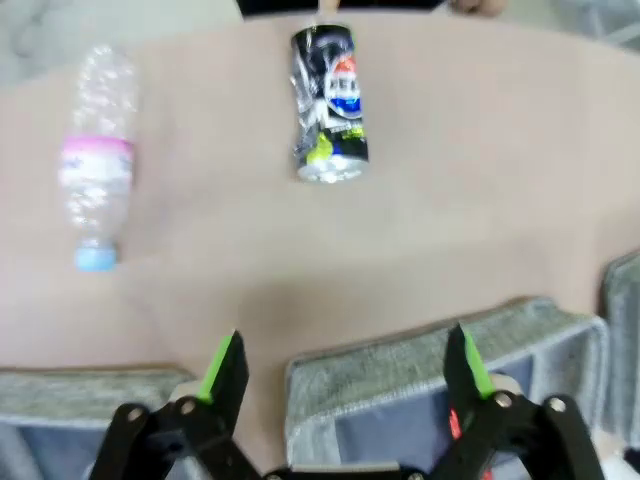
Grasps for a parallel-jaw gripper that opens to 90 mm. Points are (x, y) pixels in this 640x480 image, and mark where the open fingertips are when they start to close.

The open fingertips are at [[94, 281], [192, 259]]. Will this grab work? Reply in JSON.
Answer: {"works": false, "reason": "slips"}

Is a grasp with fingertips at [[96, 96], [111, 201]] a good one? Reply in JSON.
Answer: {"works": false, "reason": "too_narrow"}

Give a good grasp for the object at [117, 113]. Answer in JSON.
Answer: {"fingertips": [[58, 167], [151, 125]]}

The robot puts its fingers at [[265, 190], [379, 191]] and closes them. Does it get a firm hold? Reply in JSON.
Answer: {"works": false, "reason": "slips"}

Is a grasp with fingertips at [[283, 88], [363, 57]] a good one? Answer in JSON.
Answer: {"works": true}

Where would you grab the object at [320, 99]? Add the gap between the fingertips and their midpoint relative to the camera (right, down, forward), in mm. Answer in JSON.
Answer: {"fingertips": [[287, 110], [365, 105]], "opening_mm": 60, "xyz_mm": [2, -105, 262]}

